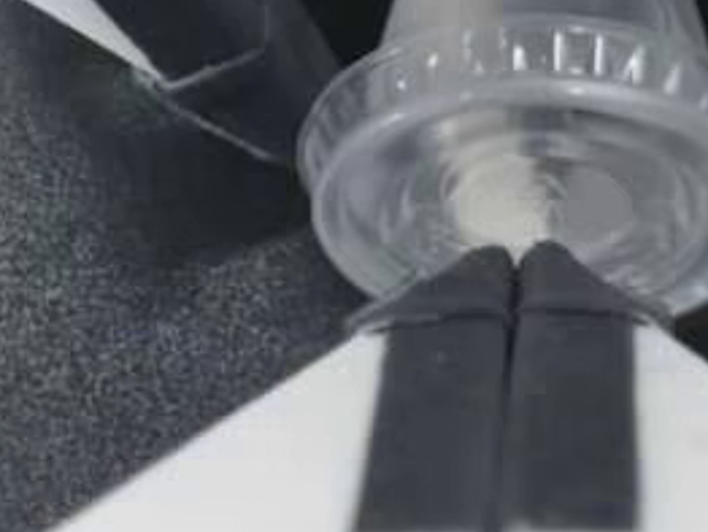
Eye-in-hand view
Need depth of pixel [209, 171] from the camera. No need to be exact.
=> 0.21 metres.
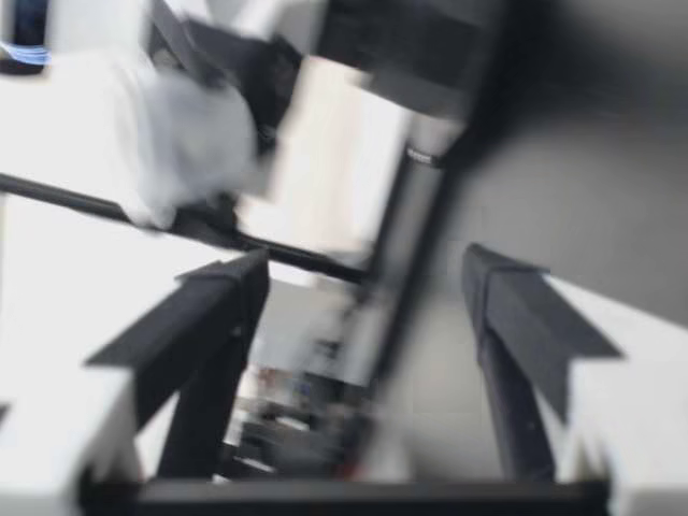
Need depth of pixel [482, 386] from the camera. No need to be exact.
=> 0.44 metres.
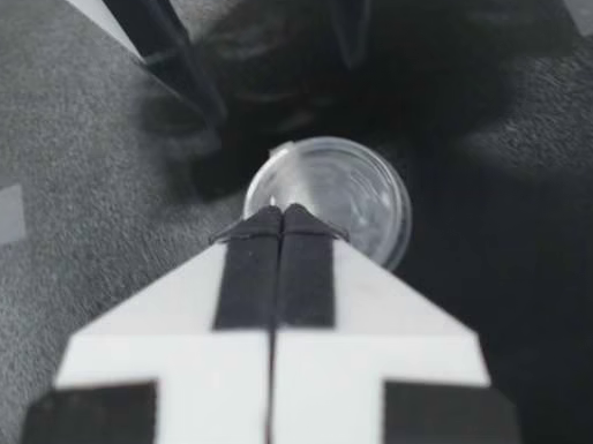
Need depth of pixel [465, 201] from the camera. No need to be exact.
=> 0.23 metres.
